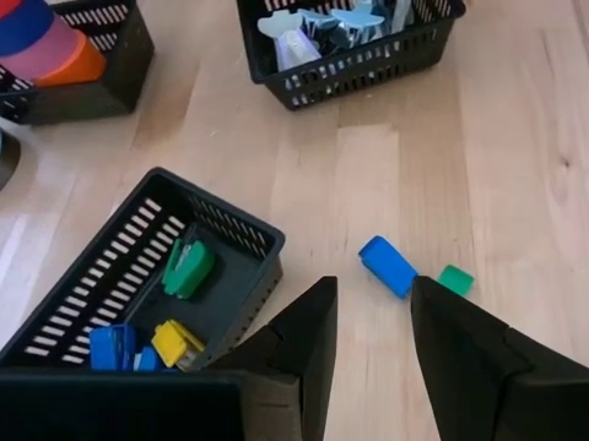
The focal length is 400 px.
the small blue block at (385, 262) axial distance ahead of gripper (centimeters):
12
the small blue block at (385, 262) side relative to gripper (left/right):
right
